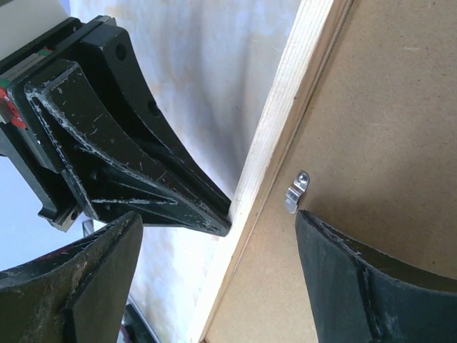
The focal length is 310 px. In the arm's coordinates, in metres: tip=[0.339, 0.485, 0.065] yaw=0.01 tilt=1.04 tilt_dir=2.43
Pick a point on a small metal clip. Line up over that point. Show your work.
Small metal clip: at (295, 191)
Where the gripper would land: (262, 203)
Gap right in the picture ≈ 0.019 m
Gap up in the picture ≈ 0.012 m
Picture right, in the arm's axes = (cos(yaw), sin(yaw)) = (cos(0.01), sin(0.01)) = (1.000, 0.010)
Picture up, in the arm's axes = (-sin(yaw), cos(yaw)) = (-0.010, 1.000)
Move = gap right × picture right + gap up × picture up = 0.019 × (1.000, 0.010) + 0.012 × (-0.010, 1.000) = (0.019, 0.012) m
New position = tip + move = (0.339, 0.485) + (0.019, 0.012) = (0.358, 0.497) m
Distance to move = √(0.019² + 0.012²) = 0.022 m
Already lined up (within 0.02 m)? 0.022 ≥ 0.02, so no
